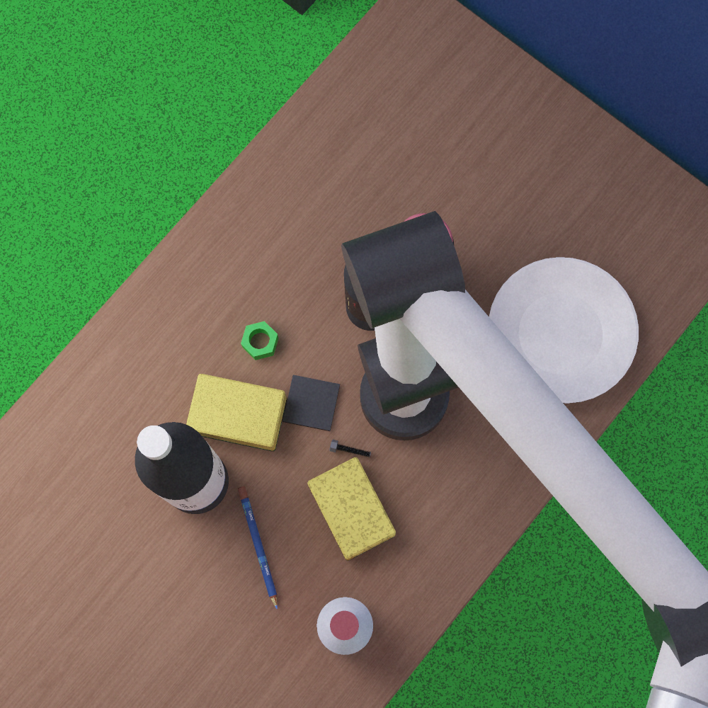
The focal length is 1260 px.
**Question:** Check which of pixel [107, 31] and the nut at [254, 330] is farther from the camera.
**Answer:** pixel [107, 31]

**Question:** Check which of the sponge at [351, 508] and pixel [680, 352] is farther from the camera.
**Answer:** pixel [680, 352]

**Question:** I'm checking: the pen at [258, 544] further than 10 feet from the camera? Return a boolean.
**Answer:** false

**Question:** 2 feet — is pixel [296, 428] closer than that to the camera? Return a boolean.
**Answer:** false

